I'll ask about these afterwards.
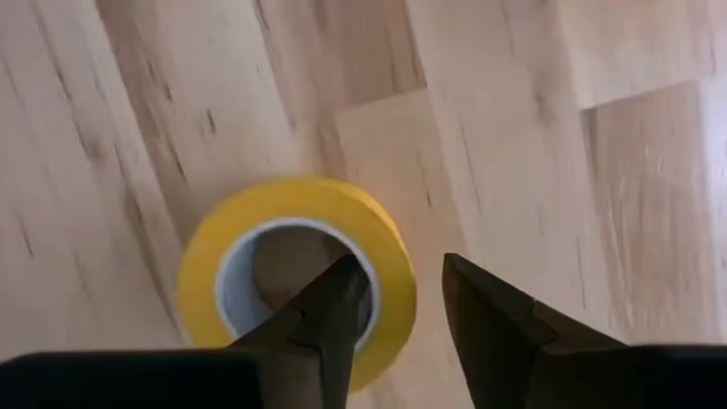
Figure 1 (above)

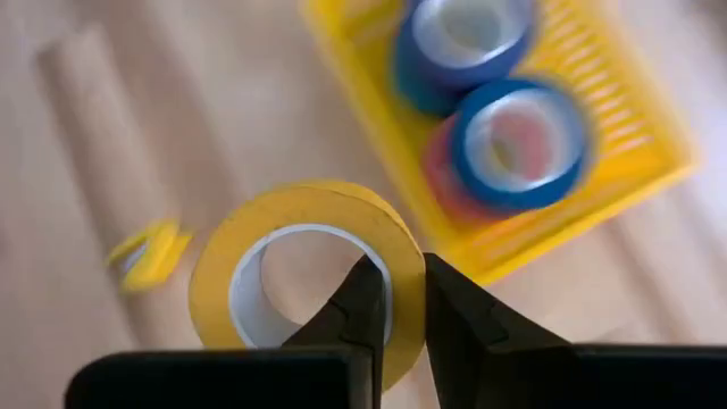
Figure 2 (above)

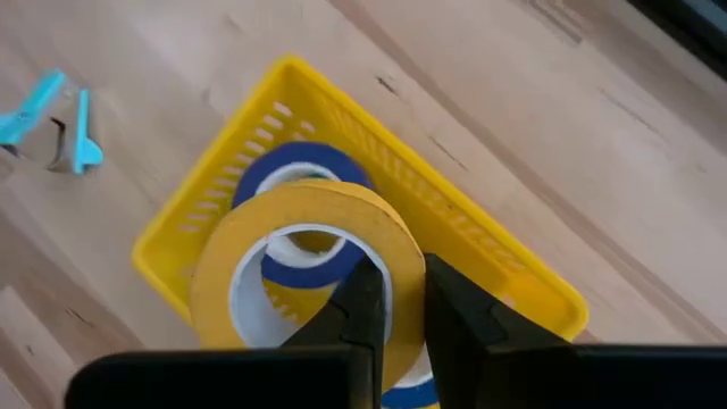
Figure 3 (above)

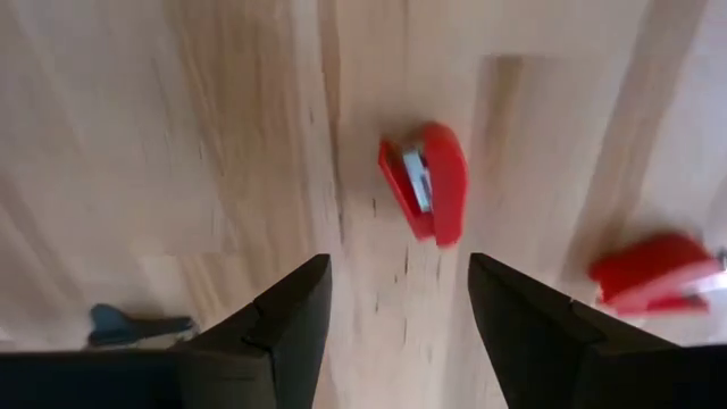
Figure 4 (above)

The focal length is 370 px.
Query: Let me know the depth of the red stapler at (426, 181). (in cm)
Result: 11.7 centimetres
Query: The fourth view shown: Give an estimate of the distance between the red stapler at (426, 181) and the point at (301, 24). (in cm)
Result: 6.0 centimetres
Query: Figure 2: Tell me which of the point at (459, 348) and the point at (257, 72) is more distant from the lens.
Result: the point at (257, 72)
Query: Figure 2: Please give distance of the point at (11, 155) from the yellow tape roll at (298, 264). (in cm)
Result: 18.6 centimetres
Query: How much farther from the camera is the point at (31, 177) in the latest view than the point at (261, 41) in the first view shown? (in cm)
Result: 2.8 centimetres
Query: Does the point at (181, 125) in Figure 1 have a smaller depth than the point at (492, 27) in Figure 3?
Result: yes
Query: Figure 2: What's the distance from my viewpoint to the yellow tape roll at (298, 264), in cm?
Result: 20.8 centimetres
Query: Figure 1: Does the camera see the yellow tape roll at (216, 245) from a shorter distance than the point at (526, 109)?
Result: yes
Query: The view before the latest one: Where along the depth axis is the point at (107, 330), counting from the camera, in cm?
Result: 22.5 centimetres
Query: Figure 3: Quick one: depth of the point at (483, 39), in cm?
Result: 18.8 centimetres
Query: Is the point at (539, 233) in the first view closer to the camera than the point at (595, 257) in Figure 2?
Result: yes
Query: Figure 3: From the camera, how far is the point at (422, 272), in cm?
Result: 9.3 centimetres
